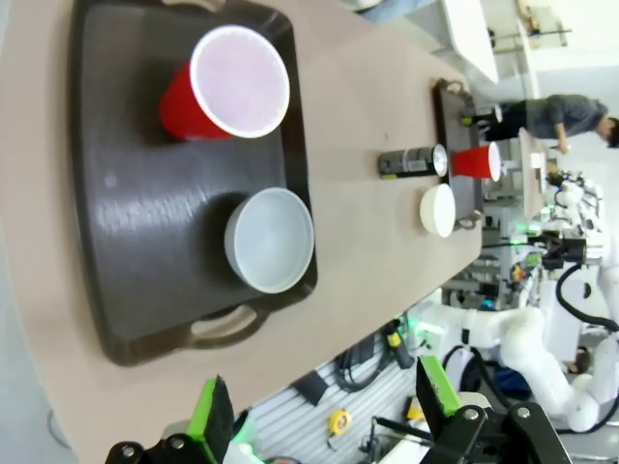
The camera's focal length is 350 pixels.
Question: how far the spot at pixel x=428, y=113 from the spot at pixel x=491, y=292
Give it in centimetres.
Answer: 261.4 centimetres.

Question: does the spot at pixel x=491, y=292 sit further than 100 centimetres away from the lens
Return a boolean.
Answer: True

Question: Along the viewing direction, how far away is the spot at pixel x=335, y=94, in centimetres?
Answer: 54.1 centimetres.

